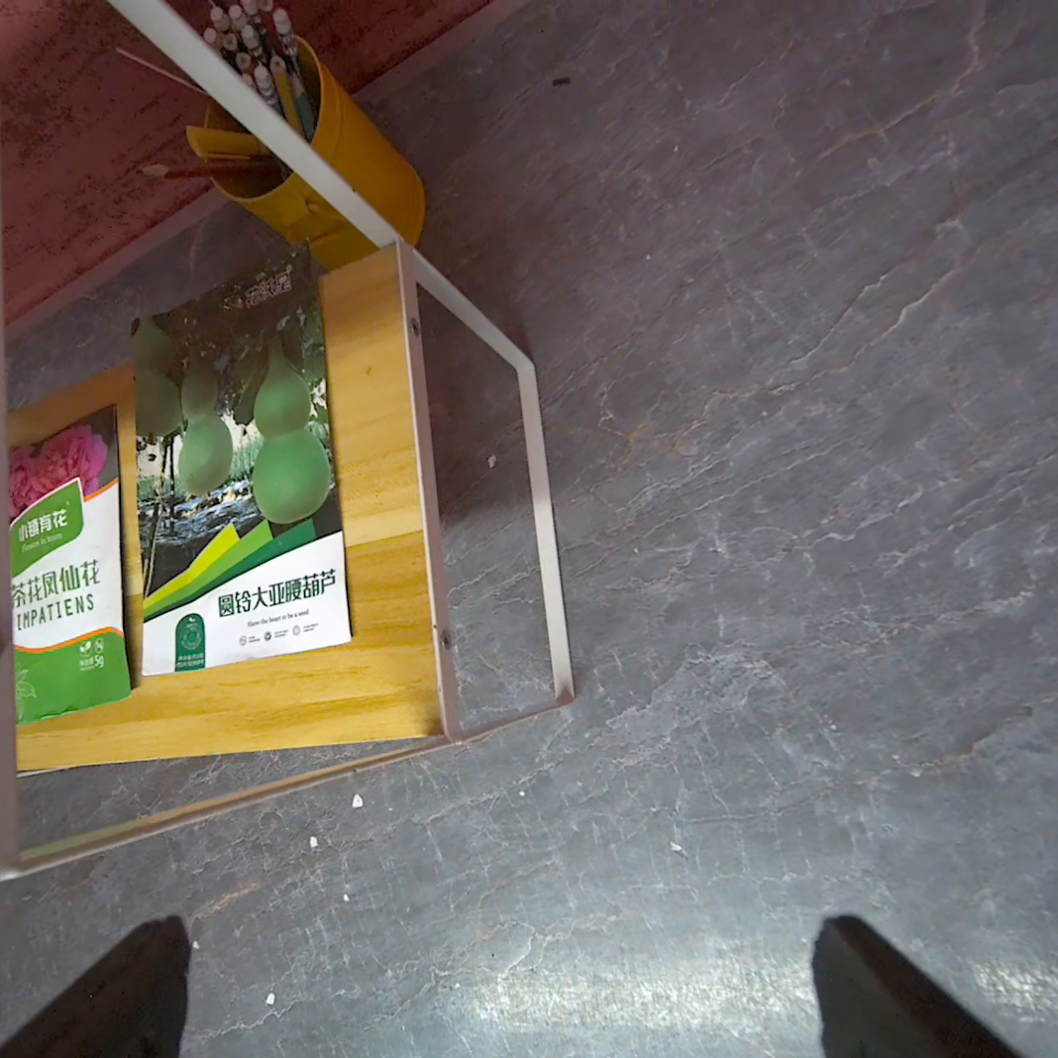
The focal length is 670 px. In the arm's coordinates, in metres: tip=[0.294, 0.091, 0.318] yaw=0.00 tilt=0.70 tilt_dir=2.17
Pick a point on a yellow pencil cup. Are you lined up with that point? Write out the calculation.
Yellow pencil cup: pixel (352, 142)
Where the gripper would land if lowered vertically: (732, 733)
Error right in the image ≈ -0.196 m
Error up in the image ≈ 0.326 m
Image right, in the arm's axes = (cos(yaw), sin(yaw)) = (cos(0.00), sin(0.00)) = (1.000, 0.000)
Image up, in the arm's axes = (-sin(yaw), cos(yaw)) = (0.000, 1.000)
Move = error right × image right + error up × image up = -0.196 × (1.000, 0.000) + 0.326 × (0.000, 1.000) = (-0.196, 0.326) m
Goal = tip + move = (0.294, 0.091) + (-0.196, 0.326) = (0.098, 0.417) m
Length of the move = √((-0.196)² + 0.326²) = 0.380 m
Lined up (within 0.02 m)? 0.380 ≥ 0.02, so no
